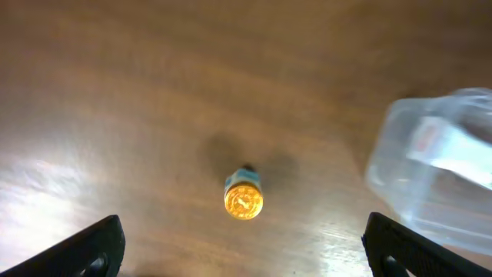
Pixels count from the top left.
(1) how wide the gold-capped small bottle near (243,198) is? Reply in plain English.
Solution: Looks like 0.036 m.
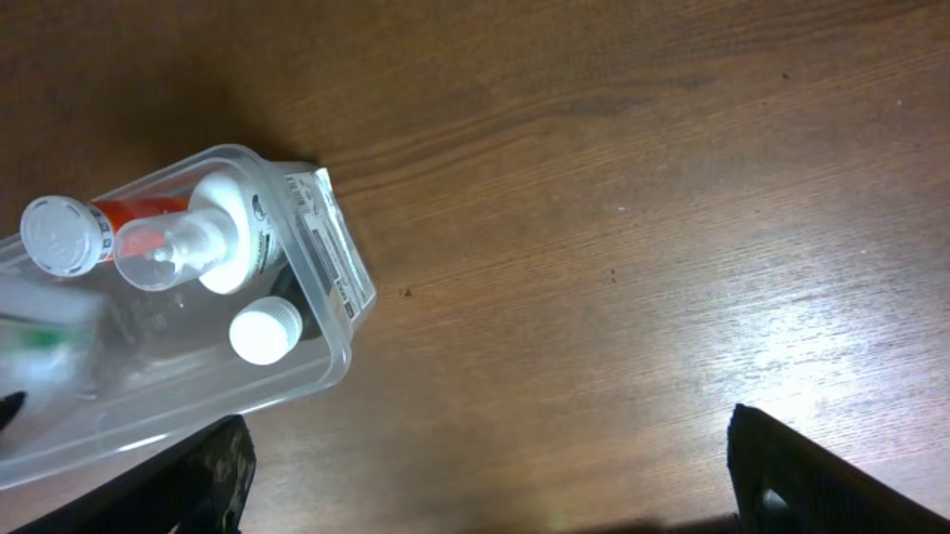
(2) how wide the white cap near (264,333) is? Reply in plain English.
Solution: Looks like 0.035 m.
